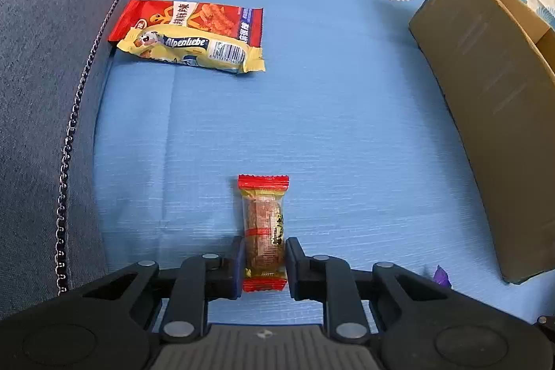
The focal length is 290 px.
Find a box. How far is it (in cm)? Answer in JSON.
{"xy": [512, 146], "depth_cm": 19.8}
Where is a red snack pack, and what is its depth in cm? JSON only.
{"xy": [195, 16], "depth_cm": 24.9}
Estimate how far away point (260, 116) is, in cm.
22.2
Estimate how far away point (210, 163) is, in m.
0.197
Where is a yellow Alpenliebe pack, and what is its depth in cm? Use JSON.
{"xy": [192, 49], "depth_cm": 21.2}
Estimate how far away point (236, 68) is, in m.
0.225
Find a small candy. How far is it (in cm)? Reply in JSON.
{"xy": [263, 221], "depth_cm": 15.6}
